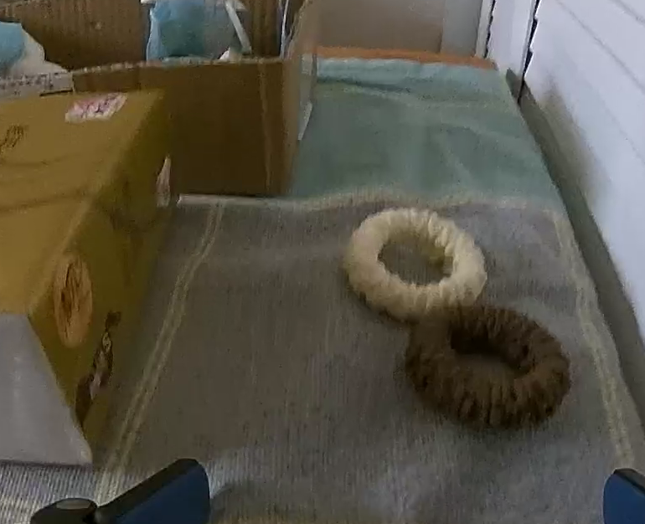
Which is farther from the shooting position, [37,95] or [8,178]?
[37,95]

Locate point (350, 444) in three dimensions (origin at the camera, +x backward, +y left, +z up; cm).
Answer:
(-16.5, -0.7, -4.9)

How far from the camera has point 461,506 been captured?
0.148 meters

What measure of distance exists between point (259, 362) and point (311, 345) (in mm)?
17

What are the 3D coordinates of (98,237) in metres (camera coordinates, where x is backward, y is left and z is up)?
(-0.172, 0.065, 0.008)

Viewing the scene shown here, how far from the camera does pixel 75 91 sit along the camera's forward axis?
9.57 inches

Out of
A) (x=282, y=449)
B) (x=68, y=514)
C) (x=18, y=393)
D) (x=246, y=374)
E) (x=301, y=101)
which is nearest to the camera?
(x=68, y=514)

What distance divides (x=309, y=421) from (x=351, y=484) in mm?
23

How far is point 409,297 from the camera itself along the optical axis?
7.62 inches

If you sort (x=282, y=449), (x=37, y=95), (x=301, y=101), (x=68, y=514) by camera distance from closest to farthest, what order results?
(x=68, y=514) → (x=282, y=449) → (x=37, y=95) → (x=301, y=101)

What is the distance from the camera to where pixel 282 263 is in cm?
23.0

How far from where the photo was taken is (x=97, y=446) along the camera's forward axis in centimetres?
16.8

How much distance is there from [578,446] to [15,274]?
0.158 meters

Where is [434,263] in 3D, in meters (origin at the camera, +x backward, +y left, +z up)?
(-0.216, -0.039, 0.000)

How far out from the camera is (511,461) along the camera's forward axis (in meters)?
0.158

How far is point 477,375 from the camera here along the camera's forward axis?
0.164 m

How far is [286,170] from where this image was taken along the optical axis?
0.272 meters

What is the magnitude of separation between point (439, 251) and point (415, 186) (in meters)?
0.067

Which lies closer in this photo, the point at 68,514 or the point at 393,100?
the point at 68,514

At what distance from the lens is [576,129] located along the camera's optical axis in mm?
313

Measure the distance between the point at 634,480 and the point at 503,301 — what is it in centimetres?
10.4

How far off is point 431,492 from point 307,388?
1.91 inches

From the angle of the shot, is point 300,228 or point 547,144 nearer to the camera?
point 300,228
